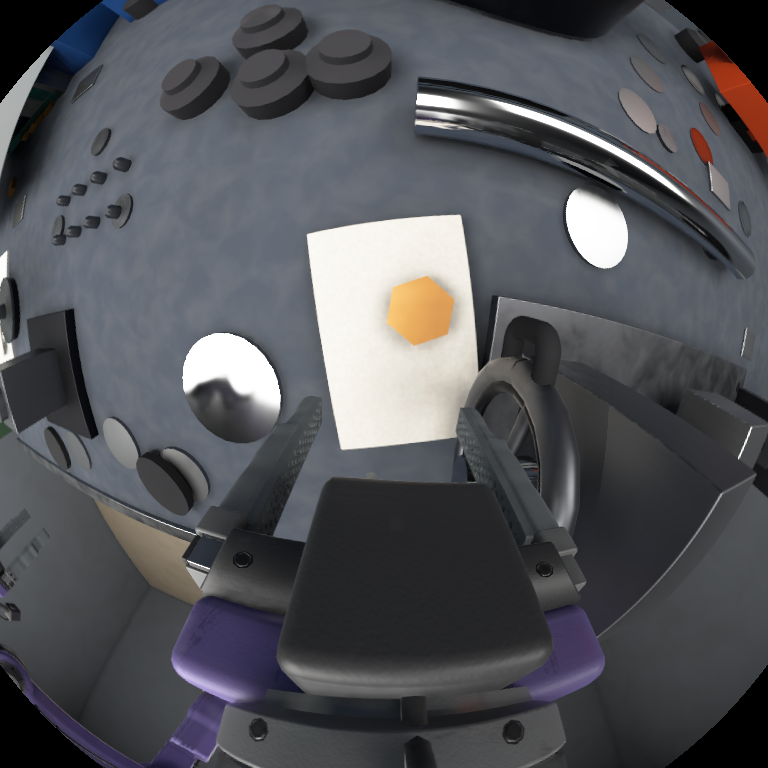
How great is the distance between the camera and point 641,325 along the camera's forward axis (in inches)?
11.48

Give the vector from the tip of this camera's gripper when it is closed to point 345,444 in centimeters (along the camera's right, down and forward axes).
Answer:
(-4.7, 5.0, 14.9)

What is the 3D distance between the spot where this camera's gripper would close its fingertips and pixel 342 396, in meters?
0.14

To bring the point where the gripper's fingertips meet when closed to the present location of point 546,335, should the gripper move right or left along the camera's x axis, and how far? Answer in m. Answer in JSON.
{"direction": "right", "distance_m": 0.087}

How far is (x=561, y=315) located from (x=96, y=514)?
3.62 m

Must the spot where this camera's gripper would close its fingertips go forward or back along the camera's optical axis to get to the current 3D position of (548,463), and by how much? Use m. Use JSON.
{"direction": "back", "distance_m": 0.046}

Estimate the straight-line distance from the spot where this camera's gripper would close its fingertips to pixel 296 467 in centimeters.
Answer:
6.9

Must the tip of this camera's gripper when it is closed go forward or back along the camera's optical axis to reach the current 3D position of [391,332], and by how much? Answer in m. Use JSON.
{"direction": "forward", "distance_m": 0.116}

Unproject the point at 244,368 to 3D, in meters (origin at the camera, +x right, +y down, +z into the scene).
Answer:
(-0.166, -0.018, 0.314)

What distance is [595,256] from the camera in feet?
0.85

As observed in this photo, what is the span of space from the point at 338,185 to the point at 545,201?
9.33 inches

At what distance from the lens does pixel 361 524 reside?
0.124ft

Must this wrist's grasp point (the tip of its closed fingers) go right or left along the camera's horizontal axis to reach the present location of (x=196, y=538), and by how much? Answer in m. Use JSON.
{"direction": "left", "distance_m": 0.054}

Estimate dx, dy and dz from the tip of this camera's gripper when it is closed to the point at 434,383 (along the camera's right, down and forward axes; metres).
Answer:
(0.049, -0.019, 0.128)

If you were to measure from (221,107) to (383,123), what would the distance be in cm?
22.5

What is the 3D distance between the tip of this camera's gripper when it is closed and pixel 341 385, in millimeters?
141

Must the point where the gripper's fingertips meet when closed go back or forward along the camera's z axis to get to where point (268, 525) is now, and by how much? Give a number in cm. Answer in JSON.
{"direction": "back", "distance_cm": 8.8}

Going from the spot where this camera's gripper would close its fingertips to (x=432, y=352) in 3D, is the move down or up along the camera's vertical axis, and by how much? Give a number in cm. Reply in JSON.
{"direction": "up", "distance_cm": 5.0}

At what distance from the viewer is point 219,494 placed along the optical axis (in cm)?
39.9

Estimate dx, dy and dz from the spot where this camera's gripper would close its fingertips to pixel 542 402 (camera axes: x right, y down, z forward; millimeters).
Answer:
(81, -8, -31)
